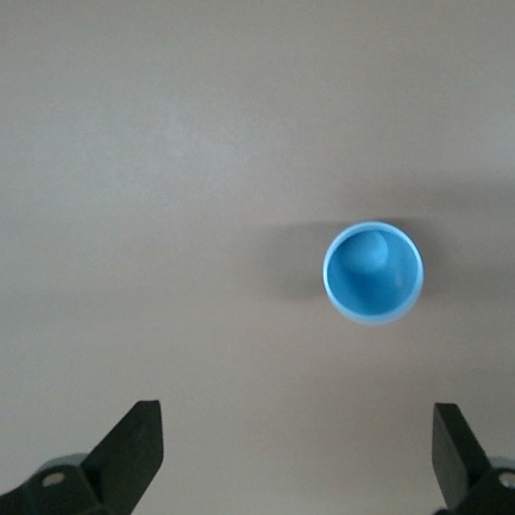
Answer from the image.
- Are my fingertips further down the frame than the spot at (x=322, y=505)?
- No
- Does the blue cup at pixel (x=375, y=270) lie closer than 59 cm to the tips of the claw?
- Yes
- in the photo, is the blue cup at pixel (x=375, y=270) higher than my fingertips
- Yes
